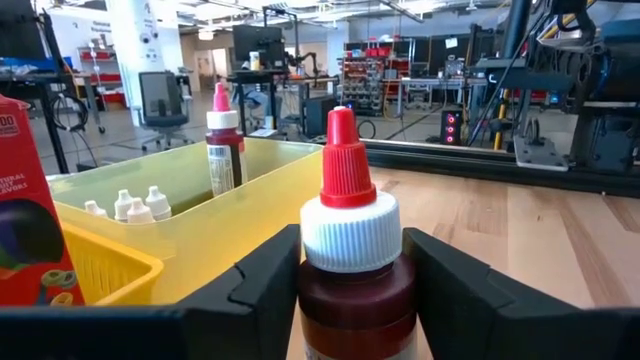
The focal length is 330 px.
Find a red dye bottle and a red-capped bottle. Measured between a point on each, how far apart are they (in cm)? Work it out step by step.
Red dye bottle: at (356, 279), depth ≈ 8.1 cm
Red-capped bottle: at (225, 140), depth ≈ 29.1 cm
Difference in the image plane ≈ 11.5 cm
Depth difference = 29.1 − 8.1 = 21.0 cm
Straight-line distance = √(difference in the image plane² + depth difference²) = √(11.5² + 21.0²) = 23.9 cm
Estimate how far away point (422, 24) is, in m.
5.115
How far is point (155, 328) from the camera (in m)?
0.035
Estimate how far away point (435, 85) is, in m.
5.186
